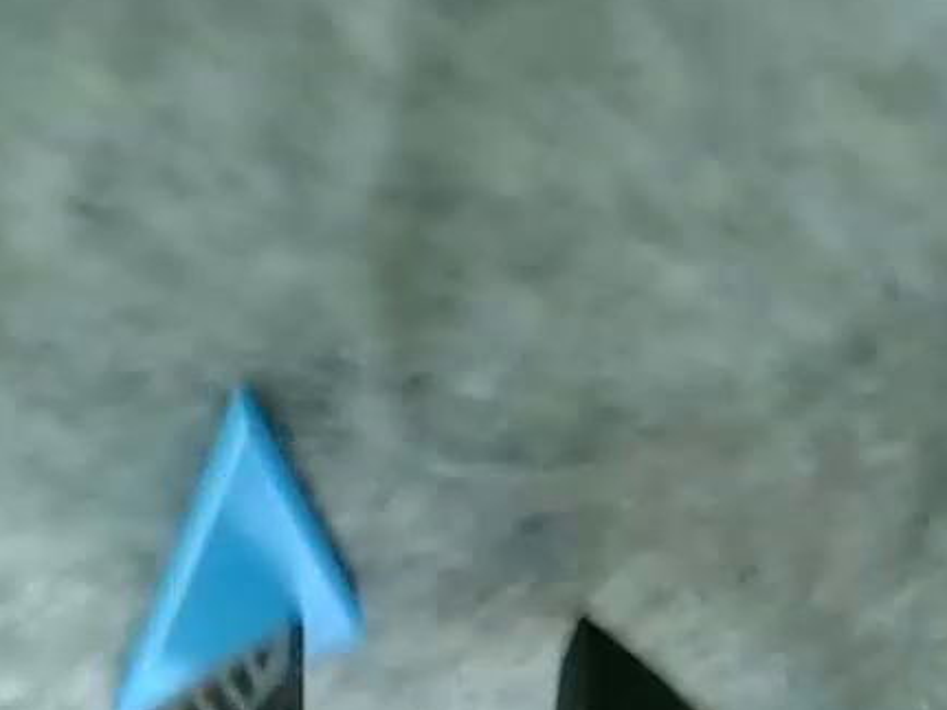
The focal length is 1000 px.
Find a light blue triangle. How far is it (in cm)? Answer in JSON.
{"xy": [236, 561], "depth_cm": 10.9}
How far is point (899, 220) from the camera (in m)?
0.107
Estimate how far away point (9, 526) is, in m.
0.108
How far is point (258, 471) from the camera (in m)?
0.104
